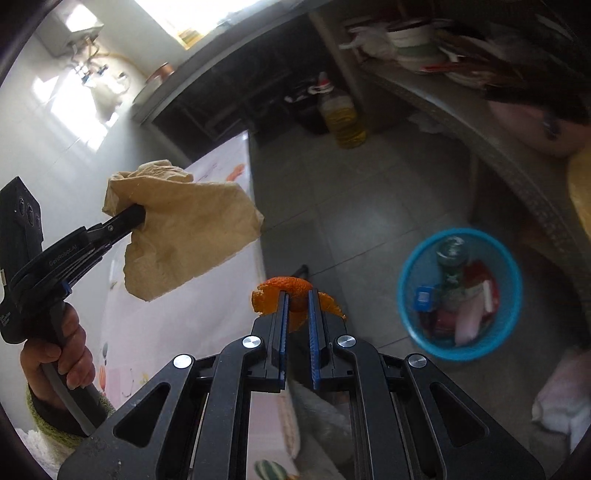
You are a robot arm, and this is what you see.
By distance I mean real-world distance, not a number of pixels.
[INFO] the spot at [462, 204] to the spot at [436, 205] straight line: 99 millimetres
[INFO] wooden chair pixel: not in frame
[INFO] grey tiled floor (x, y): [369, 206]
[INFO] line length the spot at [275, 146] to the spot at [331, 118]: 533 millimetres
